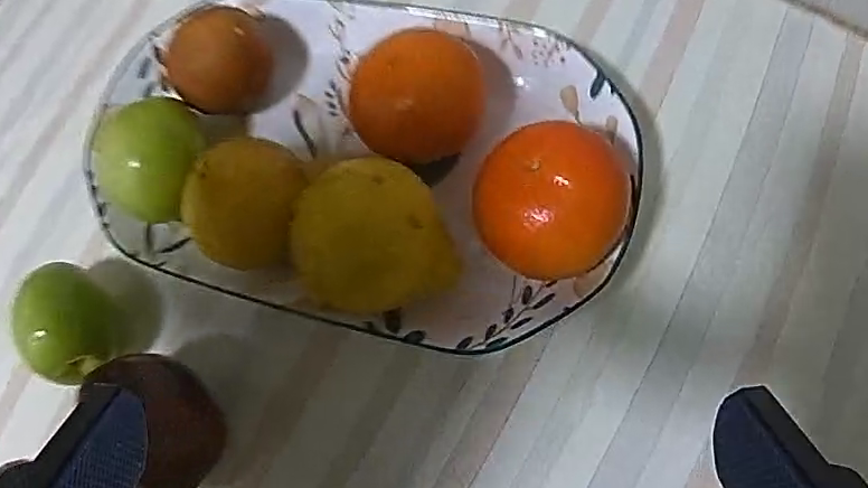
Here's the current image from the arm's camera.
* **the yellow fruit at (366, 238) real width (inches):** 2.3
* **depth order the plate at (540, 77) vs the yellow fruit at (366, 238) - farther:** plate
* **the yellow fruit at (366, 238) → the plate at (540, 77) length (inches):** 4.7
